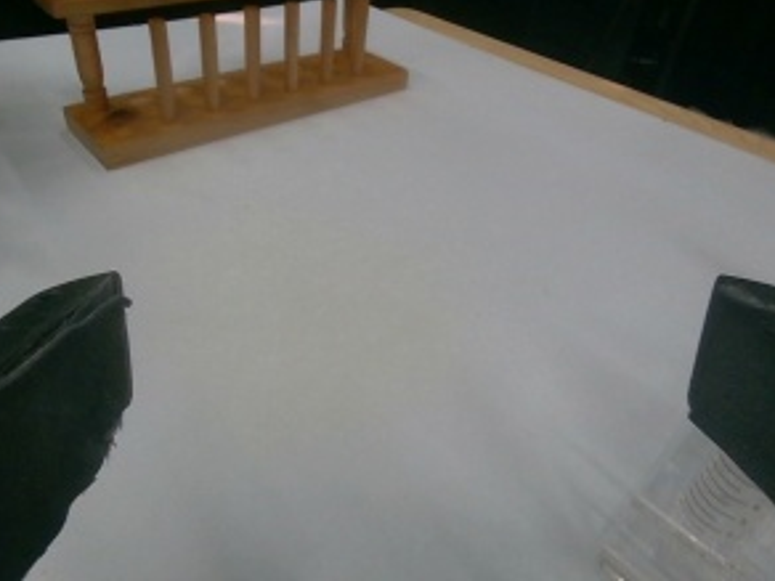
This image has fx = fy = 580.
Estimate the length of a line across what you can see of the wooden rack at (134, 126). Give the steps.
Real span ≈ 19.8 cm
Edge pixels: (80, 75), (367, 20)
Span in the image = √((367 − 80)² + (75 − 20)²) = 292 px
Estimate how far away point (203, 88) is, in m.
0.392
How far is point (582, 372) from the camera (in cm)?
22.5
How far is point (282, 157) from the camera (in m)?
0.353
